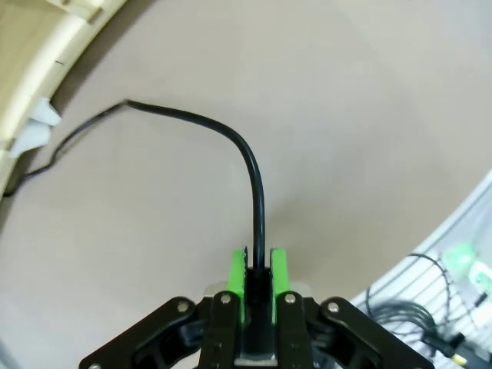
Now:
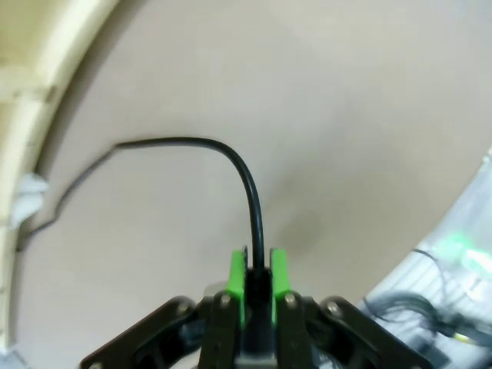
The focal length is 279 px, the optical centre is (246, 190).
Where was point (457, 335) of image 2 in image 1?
[455, 357]
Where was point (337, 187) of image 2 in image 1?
[369, 152]
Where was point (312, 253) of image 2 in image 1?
[335, 220]
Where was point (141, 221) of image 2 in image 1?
[155, 165]
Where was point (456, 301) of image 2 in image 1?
[458, 319]
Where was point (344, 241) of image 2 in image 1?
[369, 212]
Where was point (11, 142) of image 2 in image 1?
[40, 58]
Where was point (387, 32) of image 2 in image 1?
[422, 22]
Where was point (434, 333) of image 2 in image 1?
[433, 351]
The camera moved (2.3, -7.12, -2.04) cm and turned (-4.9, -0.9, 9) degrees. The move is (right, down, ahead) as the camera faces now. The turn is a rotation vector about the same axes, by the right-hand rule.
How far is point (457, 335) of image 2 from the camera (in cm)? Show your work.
In image 1: (455, 357)
Lens distortion: too large to triangulate
Depth by eye ~ 37.9 cm
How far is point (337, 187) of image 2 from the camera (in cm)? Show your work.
In image 1: (369, 152)
Lens distortion: too large to triangulate
Depth by eye ~ 25.8 cm
